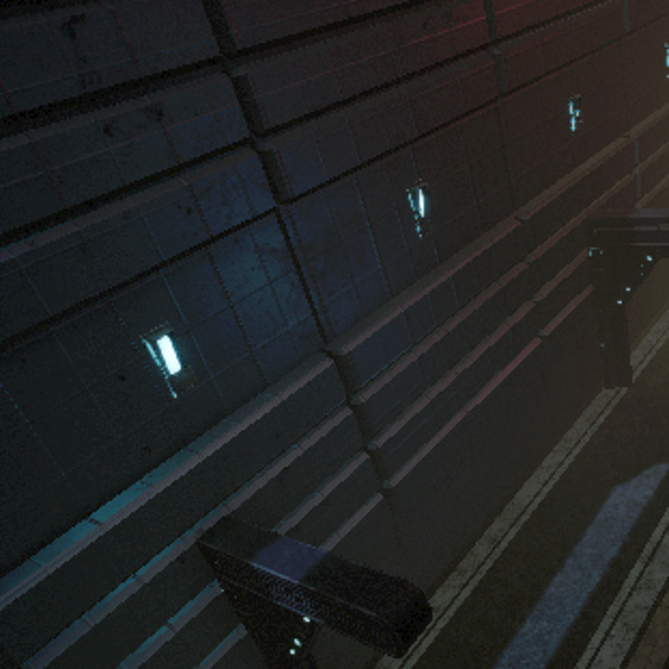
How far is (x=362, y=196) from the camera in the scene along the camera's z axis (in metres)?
11.8

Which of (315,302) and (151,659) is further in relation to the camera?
(315,302)

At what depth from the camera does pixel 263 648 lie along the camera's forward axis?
10.3 meters

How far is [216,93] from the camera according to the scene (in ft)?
31.7

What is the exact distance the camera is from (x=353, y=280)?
11.8m

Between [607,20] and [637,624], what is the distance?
1378cm

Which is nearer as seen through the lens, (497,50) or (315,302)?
(315,302)

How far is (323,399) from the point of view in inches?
440

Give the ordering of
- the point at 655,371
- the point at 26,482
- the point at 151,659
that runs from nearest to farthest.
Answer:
the point at 26,482, the point at 151,659, the point at 655,371

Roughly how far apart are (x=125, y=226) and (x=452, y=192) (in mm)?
6591

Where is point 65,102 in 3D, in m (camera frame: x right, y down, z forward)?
(-2.69, -2.33, 8.49)

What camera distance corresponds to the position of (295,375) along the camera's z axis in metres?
11.1

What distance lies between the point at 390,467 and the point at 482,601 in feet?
11.8

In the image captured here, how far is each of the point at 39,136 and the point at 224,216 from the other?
7.34 ft

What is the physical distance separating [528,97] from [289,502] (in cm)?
987

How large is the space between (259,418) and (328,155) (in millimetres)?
4007

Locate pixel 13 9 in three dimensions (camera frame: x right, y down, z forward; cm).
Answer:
(-305, -312, 834)

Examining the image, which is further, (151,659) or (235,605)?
(235,605)

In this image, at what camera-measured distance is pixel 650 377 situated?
18274 mm

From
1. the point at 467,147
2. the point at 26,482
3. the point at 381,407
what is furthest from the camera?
the point at 467,147

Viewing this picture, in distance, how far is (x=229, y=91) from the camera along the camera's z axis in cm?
979

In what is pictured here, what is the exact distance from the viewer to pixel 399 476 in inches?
498

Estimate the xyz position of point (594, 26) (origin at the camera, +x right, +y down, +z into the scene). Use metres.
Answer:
(6.07, -6.97, 16.24)
